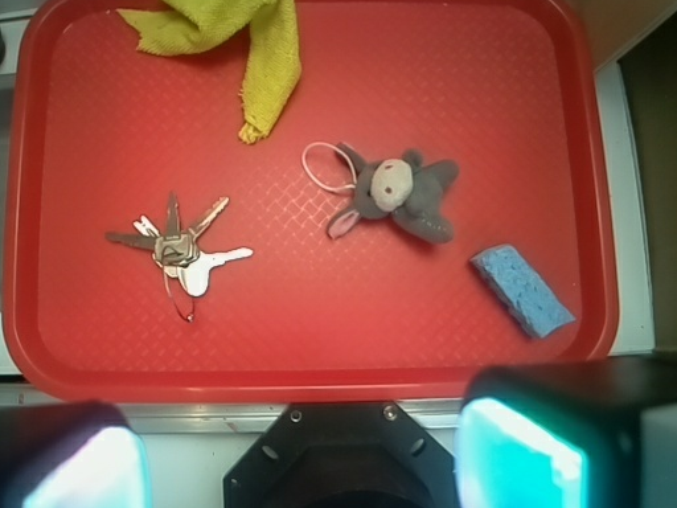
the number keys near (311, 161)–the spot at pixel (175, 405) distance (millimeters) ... no number keys in this image
depth to the spot at pixel (452, 422) (millimeters) ... 284
pixel of the keys ... (181, 250)
point-to-point distance the spot at pixel (339, 249)–the spot at pixel (97, 359) (millimeters) ... 176
